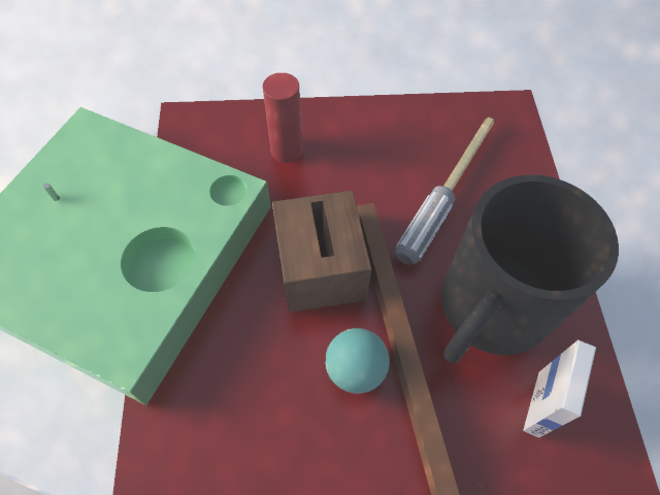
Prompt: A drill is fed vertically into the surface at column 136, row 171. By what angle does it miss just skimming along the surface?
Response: ~90 deg.

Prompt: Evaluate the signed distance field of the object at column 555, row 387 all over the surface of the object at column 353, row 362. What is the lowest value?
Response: ~9 cm.

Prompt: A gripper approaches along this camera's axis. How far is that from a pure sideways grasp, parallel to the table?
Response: ~61 deg.

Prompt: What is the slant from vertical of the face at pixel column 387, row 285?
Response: ~90 deg.

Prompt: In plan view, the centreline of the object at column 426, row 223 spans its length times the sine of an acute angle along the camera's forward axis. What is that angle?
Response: ~59 deg.

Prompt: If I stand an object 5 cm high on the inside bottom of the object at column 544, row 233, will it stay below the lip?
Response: Yes.

